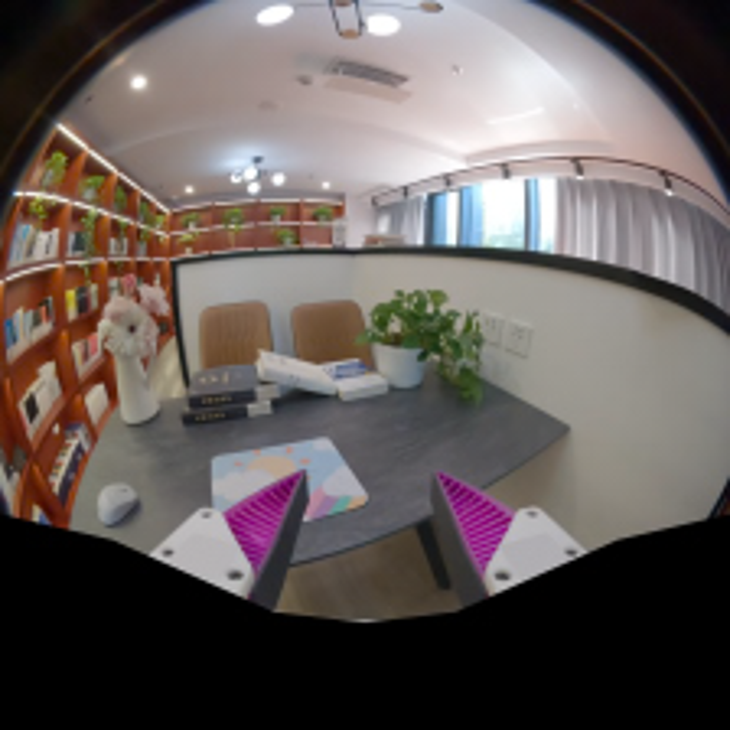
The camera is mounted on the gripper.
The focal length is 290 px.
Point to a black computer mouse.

I'd need a view that shows the black computer mouse, and this one doesn't.

Give me the range from the camera to the grey table located at (360, 441). A rough figure will do.

2 feet

distance from camera to pixel (272, 242)? A rough figure will do.

14 feet

